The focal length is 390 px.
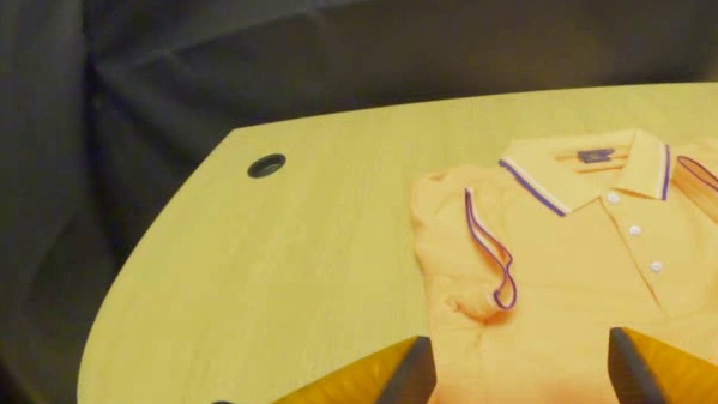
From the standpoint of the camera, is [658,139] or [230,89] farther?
[230,89]

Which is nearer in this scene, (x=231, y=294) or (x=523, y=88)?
(x=231, y=294)

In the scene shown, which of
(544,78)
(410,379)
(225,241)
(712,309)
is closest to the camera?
(410,379)

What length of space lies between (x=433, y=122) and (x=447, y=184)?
0.169 metres

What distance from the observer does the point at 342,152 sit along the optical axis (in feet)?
1.592

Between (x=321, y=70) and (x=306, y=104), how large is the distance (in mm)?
75

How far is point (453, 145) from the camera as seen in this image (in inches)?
16.89

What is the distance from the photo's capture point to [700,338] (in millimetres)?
148

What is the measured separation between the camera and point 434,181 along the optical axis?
1.198ft

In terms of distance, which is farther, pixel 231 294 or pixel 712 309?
pixel 231 294

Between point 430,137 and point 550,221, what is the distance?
221mm

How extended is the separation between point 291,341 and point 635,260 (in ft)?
0.845

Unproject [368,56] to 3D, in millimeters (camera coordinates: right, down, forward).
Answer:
(1, -249, 558)

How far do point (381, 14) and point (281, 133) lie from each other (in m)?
0.252

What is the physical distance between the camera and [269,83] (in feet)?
2.068

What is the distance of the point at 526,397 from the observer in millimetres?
173

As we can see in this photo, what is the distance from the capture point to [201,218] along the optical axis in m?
0.442

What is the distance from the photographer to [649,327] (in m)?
0.173

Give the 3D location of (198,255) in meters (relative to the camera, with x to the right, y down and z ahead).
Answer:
(-0.177, 0.065, 0.381)

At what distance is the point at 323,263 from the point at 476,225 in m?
0.134

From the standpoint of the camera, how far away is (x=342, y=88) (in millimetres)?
602

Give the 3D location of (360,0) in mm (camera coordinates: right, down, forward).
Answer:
(-25, -331, 504)

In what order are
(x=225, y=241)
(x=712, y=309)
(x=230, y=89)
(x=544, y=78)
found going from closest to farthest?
1. (x=712, y=309)
2. (x=225, y=241)
3. (x=544, y=78)
4. (x=230, y=89)
